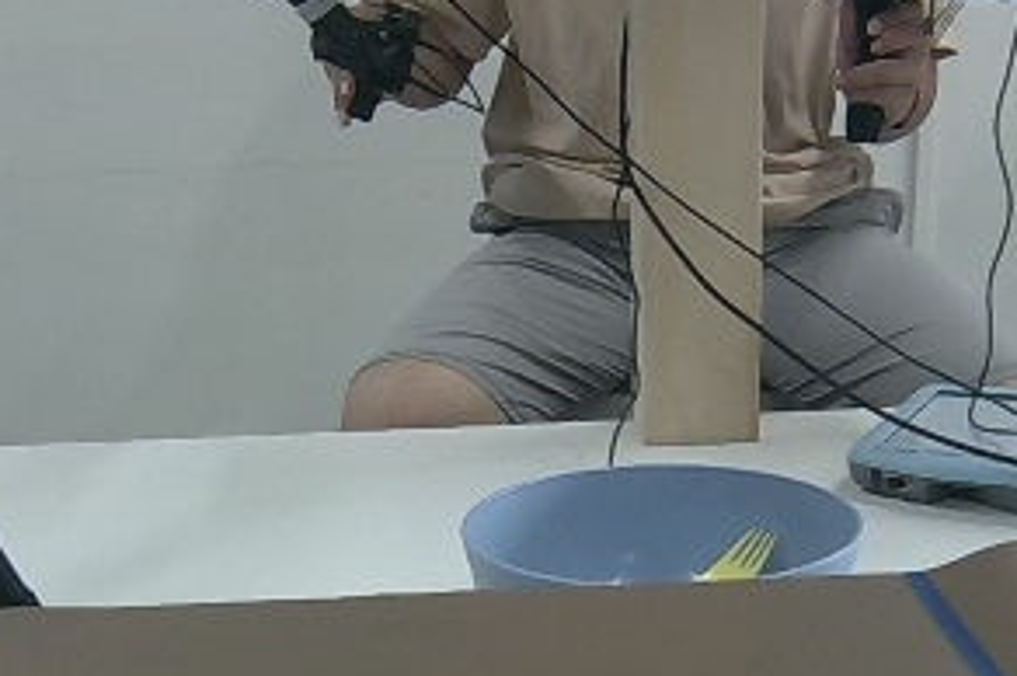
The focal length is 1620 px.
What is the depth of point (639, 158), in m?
1.221
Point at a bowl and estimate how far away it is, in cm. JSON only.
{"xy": [618, 524], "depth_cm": 86.9}
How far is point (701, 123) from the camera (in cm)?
121.2
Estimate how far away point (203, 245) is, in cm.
246.0
